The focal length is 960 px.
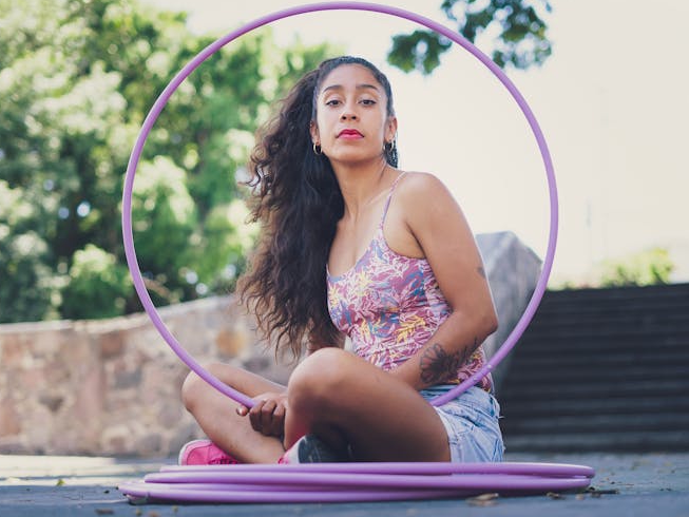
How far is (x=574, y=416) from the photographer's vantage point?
7.51 m

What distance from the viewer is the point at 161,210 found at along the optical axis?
1672 centimetres

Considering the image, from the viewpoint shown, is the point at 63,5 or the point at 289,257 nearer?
the point at 289,257

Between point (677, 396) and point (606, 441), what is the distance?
114 centimetres

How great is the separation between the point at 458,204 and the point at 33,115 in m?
14.3

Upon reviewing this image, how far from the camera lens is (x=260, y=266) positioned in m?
3.34

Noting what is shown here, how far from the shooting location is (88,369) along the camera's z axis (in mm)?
7695

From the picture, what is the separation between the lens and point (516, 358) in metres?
8.77

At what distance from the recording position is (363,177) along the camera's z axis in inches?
117

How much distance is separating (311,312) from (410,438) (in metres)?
0.83

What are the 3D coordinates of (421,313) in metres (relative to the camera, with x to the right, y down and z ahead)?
(0.22, 0.16, 2.72)

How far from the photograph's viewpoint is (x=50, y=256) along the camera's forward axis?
16477 millimetres

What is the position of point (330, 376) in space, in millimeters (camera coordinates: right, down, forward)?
(-33, 281, 2283)

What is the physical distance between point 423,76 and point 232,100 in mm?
13075

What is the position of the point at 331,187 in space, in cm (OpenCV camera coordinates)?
(-4, -24, 325)

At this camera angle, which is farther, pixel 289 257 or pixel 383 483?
pixel 289 257

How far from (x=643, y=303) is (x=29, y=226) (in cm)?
1016

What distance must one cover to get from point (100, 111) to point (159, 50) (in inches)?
100

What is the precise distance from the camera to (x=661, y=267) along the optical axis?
59.7ft

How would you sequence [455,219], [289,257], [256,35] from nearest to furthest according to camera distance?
[455,219]
[289,257]
[256,35]

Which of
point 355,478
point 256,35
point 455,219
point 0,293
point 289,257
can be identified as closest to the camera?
point 355,478

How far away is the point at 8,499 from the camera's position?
2.86 m

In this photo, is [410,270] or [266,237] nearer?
[410,270]
